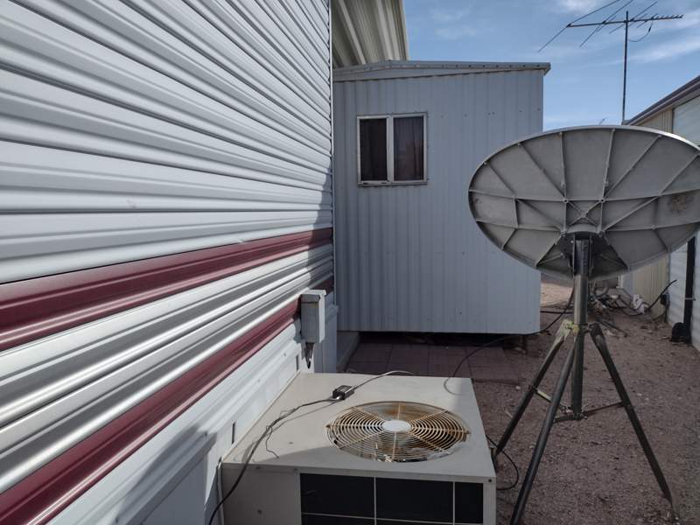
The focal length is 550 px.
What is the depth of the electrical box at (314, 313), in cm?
250.1
